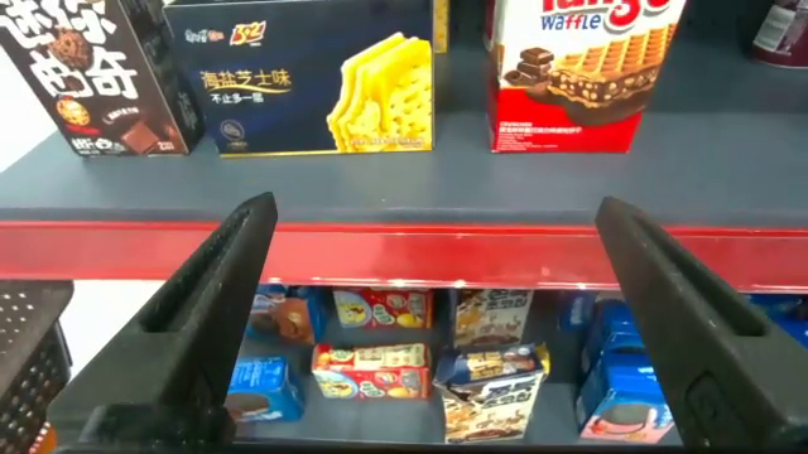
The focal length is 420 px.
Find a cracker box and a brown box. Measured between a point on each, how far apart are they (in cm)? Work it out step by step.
Cracker box: pixel (309, 68), depth ≈ 25.8 cm
Brown box: pixel (85, 48), depth ≈ 25.6 cm
Difference in the image plane ≈ 13.9 cm
Depth difference = 25.8 - 25.6 = 0.2 cm
Total distance = √(difference in the image plane² + depth difference²) = √(13.9² + 0.2²) = 13.9 cm
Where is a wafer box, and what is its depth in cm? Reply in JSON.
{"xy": [578, 49], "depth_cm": 24.4}
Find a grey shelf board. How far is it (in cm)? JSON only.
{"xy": [713, 169], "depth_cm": 28.0}
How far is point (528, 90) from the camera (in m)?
0.262
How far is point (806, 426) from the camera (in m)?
0.061
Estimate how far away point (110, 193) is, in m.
0.276
